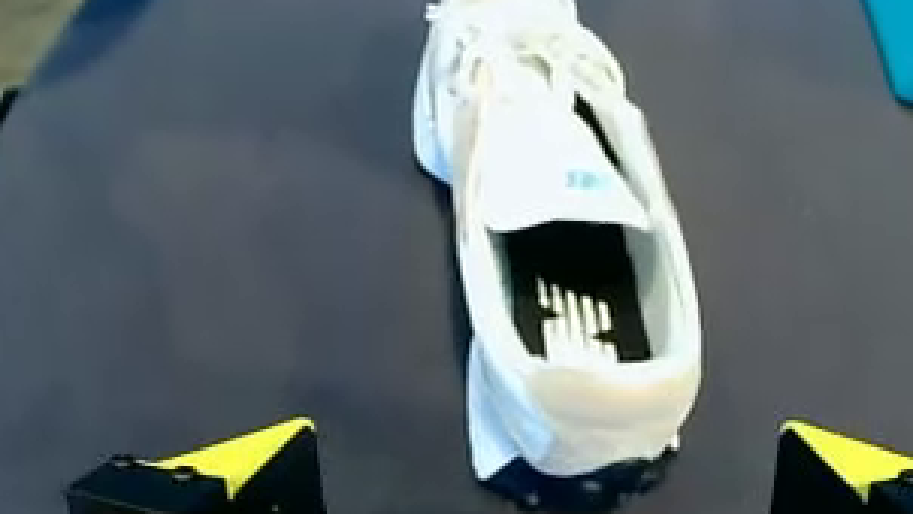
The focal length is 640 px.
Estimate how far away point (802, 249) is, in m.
0.351
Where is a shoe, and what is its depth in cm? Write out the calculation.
Pixel: (545, 92)
Endpoints: (458, 234), (666, 196)
Apparent size = √((666 - 458)² + (234 - 196)²) = 211 px
True size ≈ 8.3 cm
Distance = focal length × true size / apparent size = 640 × 8.3 / 211 = 25.2 cm
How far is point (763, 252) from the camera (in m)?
0.347
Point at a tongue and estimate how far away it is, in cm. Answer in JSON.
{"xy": [545, 170], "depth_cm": 23.9}
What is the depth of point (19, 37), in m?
1.306
